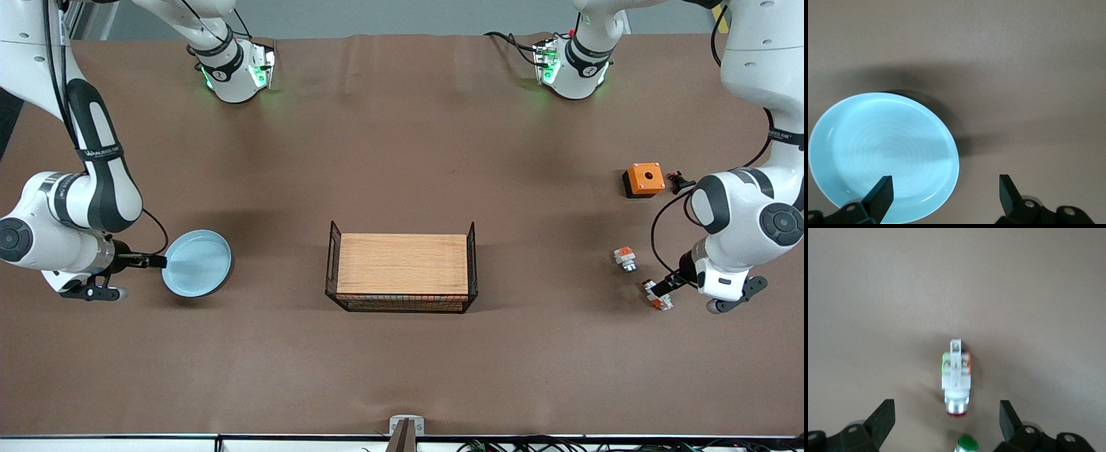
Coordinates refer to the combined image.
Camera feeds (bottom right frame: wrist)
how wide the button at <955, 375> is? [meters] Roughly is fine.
Maybe 0.03 meters.
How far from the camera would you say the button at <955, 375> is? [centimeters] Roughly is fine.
Roughly 19 centimeters.
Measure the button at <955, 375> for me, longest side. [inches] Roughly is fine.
I'd guess 3 inches.
